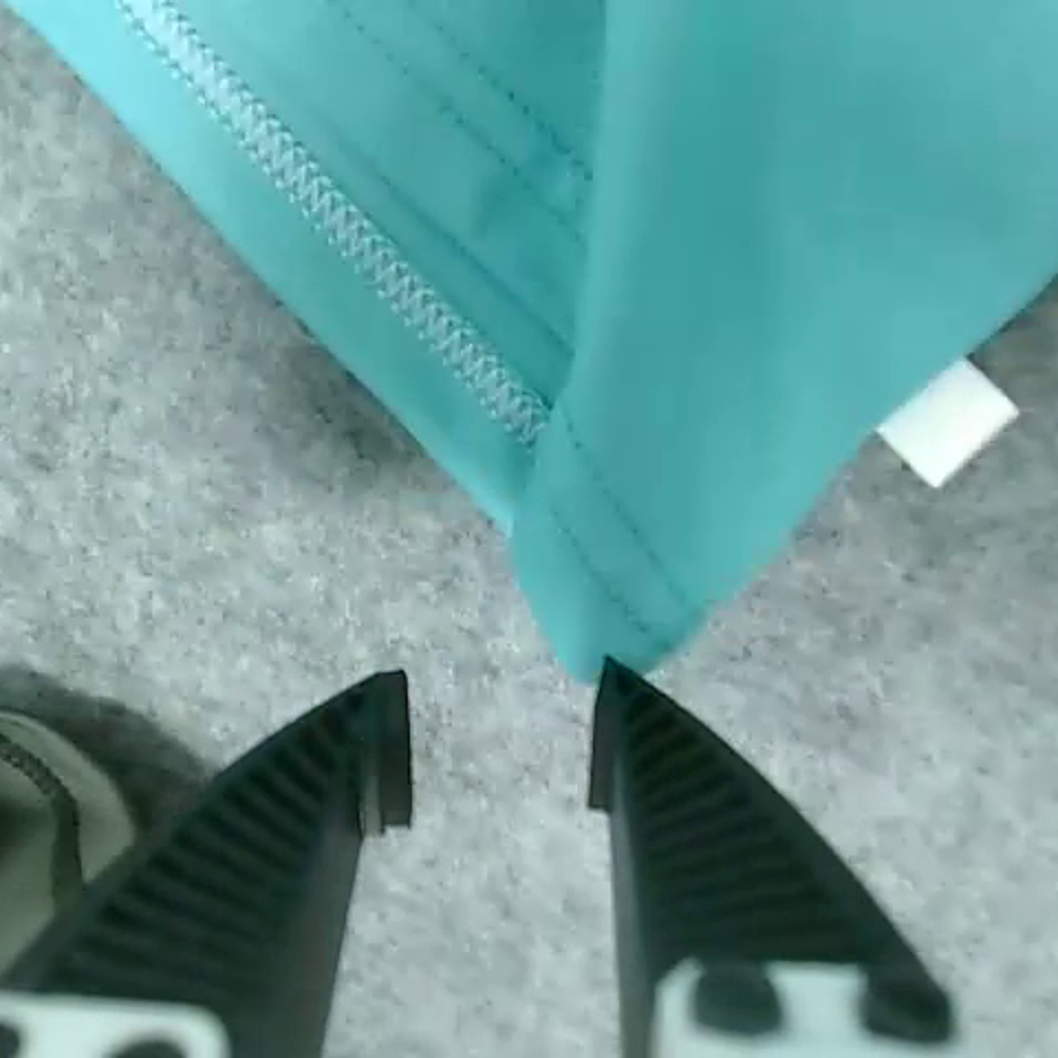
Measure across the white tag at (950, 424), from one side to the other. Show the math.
Real size ≈ 1.1 cm
Edge pixels: (921, 392), (975, 450)
Size in the image = √((975 − 921)² + (450 − 392)²) = 79 px
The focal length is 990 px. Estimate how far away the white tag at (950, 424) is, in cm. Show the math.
Depth = focal length × real size / size in the image = 990 × 1.1 / 79 = 13.8 cm
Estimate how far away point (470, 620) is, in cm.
16.2
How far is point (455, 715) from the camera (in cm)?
16.7
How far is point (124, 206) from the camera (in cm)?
15.3
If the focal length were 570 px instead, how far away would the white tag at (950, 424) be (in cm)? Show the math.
Depth = focal length × real size / size in the image = 570 × 1.1 / 79 = 7.9 cm
